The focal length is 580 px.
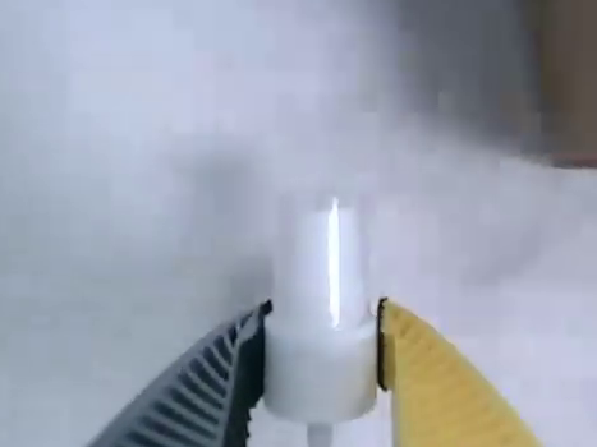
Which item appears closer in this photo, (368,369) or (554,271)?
(368,369)

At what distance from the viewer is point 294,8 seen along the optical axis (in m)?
0.15

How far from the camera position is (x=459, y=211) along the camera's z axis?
14.5cm

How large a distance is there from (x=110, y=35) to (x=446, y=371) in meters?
0.12

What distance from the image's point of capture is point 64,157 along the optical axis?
0.16 metres

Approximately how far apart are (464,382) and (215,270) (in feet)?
0.25

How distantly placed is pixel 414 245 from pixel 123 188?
0.08 m

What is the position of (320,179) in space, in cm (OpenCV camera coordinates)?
(0.6, -1.1, 14.9)

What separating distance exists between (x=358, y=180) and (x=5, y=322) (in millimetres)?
103

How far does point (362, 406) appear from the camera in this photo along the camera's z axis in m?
0.11

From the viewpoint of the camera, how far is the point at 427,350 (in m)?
0.11

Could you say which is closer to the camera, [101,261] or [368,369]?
[368,369]

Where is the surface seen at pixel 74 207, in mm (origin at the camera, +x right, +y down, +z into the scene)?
(-59, -4, 158)

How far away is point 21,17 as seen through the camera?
156mm

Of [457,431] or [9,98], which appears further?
[9,98]

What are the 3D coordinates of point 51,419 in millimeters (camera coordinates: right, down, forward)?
(-67, 54, 162)

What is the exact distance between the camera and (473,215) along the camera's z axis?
0.14 metres

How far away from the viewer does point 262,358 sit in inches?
4.82

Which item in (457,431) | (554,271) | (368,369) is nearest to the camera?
(457,431)

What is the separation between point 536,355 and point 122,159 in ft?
0.39

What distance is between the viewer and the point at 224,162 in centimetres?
15.2

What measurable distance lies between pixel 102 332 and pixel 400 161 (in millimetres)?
92

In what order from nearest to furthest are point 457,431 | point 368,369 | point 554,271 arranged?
point 457,431
point 368,369
point 554,271
